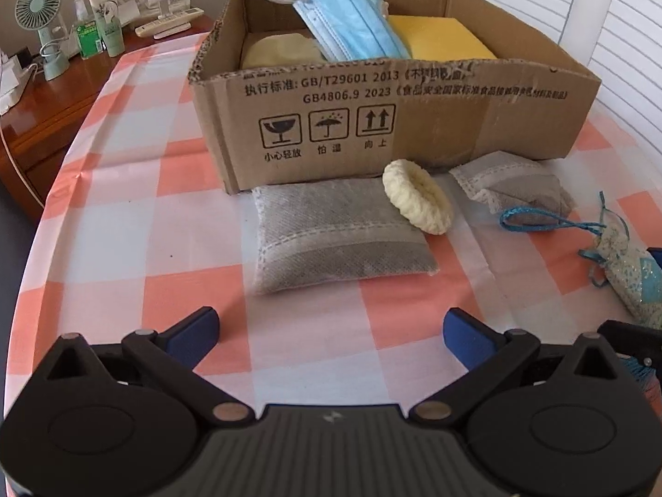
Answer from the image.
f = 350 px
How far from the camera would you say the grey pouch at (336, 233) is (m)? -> 0.158
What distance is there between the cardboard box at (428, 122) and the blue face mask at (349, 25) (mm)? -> 98
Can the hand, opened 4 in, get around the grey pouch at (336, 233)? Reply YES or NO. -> YES
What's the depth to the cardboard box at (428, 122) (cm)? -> 17.2
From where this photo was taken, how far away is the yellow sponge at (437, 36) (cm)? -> 23.5
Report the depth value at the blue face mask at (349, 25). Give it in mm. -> 207
